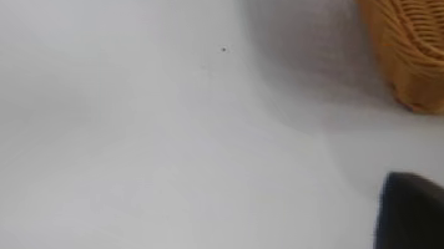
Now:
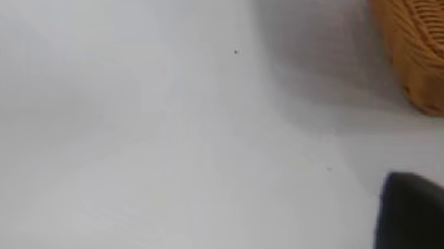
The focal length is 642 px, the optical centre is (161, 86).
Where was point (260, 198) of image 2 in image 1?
[247, 195]
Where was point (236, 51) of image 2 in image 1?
[224, 48]
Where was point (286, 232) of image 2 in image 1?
[273, 229]
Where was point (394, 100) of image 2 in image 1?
[381, 97]
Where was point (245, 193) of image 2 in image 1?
[232, 190]
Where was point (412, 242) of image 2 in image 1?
on the gripper
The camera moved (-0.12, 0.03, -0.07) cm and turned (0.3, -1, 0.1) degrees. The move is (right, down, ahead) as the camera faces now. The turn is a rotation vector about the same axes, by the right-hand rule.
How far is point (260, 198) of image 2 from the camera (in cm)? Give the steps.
Same point in image 1: (247, 195)
Lens distortion: small
Corrected for the turn = (247, 195) rotated by (-0.3, 1, -0.1) degrees = (259, 199)
Shift in x = 259 − 260 = -1 px, too small to triangulate
Depth by eye ≈ 40.3 cm
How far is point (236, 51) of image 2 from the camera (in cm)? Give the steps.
Same point in image 1: (224, 48)
Lens distortion: small
Corrected for the turn = (224, 48) rotated by (-0.3, 1, -0.1) degrees = (235, 51)
Shift in x = 235 − 236 = -1 px, too small to triangulate
Depth by eye ≈ 48.6 cm
